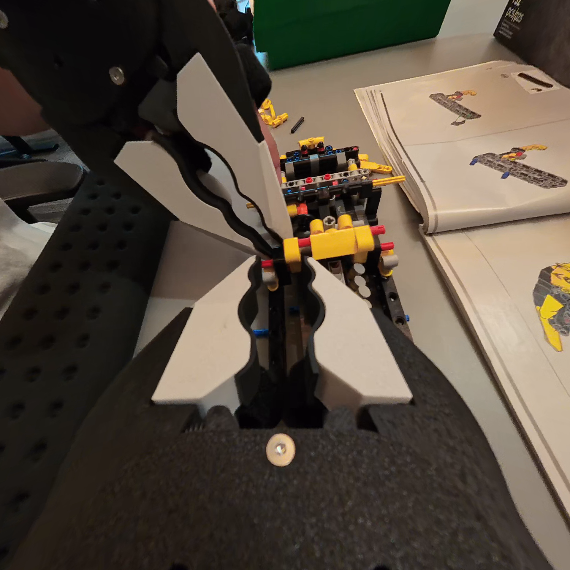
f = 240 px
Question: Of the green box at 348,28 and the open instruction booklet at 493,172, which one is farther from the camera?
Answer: the green box

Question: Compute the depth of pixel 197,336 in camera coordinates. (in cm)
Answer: around 8.2 cm

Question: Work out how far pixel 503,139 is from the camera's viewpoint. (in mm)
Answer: around 224 mm

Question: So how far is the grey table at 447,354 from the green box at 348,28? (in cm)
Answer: around 47.3 cm

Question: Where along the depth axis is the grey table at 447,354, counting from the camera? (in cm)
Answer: around 15.2 cm

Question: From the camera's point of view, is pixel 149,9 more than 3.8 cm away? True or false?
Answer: true

